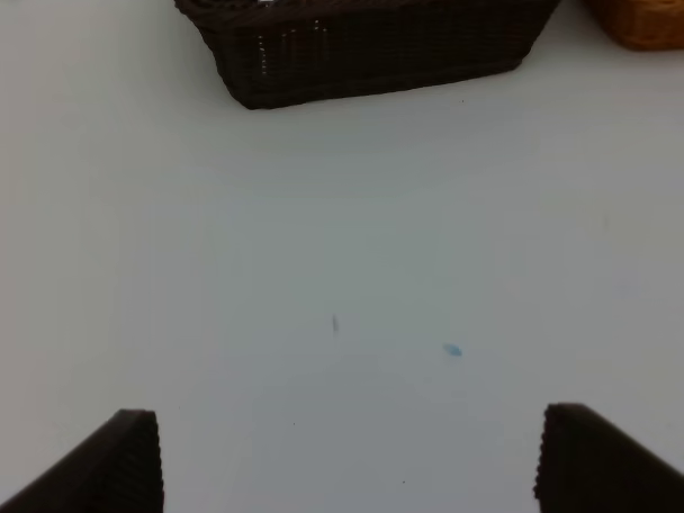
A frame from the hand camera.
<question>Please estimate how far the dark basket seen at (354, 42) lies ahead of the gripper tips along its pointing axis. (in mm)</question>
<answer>roughly 407 millimetres</answer>
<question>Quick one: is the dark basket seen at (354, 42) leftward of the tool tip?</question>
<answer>no</answer>
